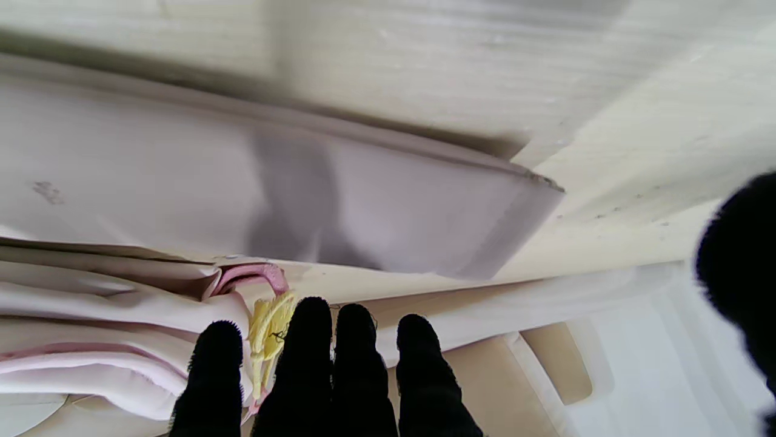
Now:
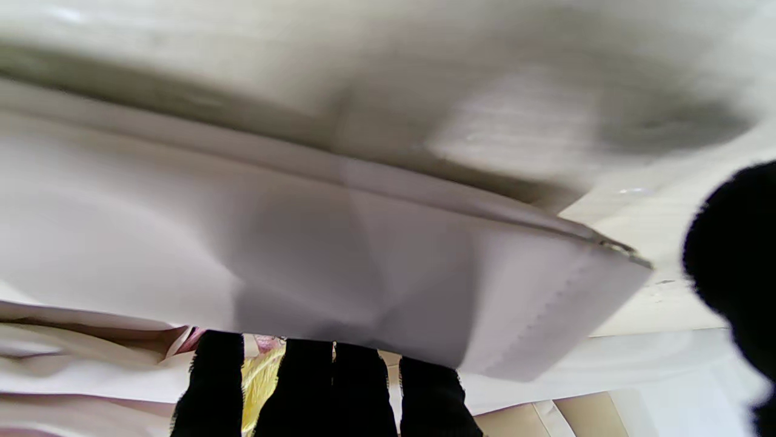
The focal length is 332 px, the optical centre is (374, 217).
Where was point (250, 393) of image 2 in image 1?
[270, 327]
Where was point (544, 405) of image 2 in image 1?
[512, 336]
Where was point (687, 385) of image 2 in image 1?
[631, 312]
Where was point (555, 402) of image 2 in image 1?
[521, 332]
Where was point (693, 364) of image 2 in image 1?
[637, 295]
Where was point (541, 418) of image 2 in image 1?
[509, 347]
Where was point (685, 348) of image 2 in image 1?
[631, 282]
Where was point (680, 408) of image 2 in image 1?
[625, 331]
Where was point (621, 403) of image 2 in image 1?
[576, 330]
